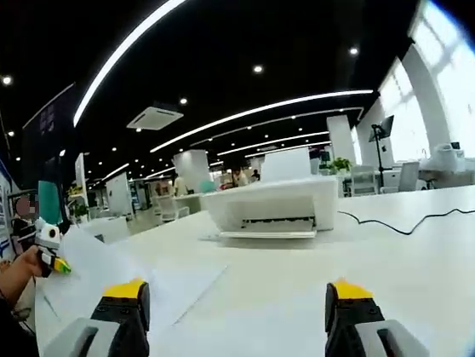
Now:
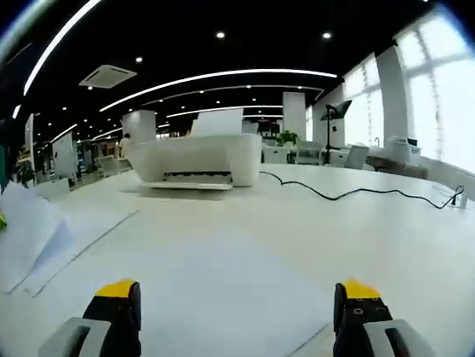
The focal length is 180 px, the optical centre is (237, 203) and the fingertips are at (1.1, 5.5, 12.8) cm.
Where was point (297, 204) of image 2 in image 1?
[380, 245]
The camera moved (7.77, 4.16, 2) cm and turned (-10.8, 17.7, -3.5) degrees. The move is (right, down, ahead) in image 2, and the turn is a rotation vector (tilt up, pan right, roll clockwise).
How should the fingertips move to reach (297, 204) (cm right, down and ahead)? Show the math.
Match in image 1: (380, 245)
Lens distortion: too large to triangulate
Depth ≈ 35.6 cm
Right of the camera ≈ 12.4 cm
Down from the camera ≈ 0.2 cm
From the fingertips = (right, down, depth) - fingertips = (12.4, 0.2, 35.6) - (1.1, 5.5, 12.8) = (11.3, -5.3, 22.8) cm
Between the fingers? no
